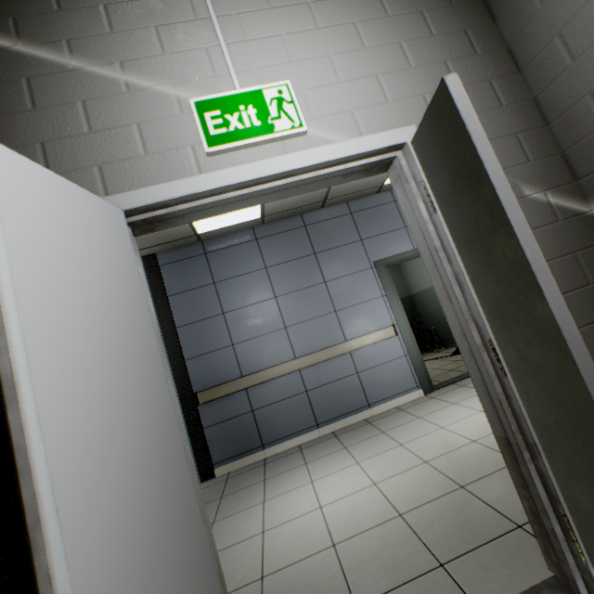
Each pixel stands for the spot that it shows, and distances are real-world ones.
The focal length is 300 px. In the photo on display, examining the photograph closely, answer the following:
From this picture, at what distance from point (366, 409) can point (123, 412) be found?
4.06 metres

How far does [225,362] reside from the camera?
14.1ft

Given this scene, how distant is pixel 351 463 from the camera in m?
3.08

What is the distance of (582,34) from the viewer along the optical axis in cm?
133

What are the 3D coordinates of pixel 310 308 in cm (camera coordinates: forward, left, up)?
(457, -21, -18)

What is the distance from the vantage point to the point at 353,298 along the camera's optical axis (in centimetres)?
467

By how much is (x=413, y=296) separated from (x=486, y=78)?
7528 millimetres

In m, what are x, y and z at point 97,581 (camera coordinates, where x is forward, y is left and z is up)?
(0.64, 0.43, -0.61)

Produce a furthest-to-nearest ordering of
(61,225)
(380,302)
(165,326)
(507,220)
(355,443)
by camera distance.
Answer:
(380,302) → (165,326) → (355,443) → (507,220) → (61,225)

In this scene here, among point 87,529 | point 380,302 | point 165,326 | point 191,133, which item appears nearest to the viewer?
point 87,529

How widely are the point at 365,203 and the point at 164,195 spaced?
4.26 meters

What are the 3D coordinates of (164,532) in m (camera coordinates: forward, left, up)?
(0.86, 0.38, -0.68)

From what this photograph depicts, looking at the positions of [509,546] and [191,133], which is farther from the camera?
[509,546]

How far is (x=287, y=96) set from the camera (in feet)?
4.59

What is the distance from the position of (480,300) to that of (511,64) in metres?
1.37

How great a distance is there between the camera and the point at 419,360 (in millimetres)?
4562

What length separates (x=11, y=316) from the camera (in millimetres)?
642

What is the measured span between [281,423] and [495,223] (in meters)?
3.90

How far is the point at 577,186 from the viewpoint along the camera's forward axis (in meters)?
1.51

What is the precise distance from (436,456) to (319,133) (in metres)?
2.79

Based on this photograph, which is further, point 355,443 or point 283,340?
point 283,340

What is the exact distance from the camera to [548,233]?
1.44 metres

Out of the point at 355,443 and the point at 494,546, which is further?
the point at 355,443
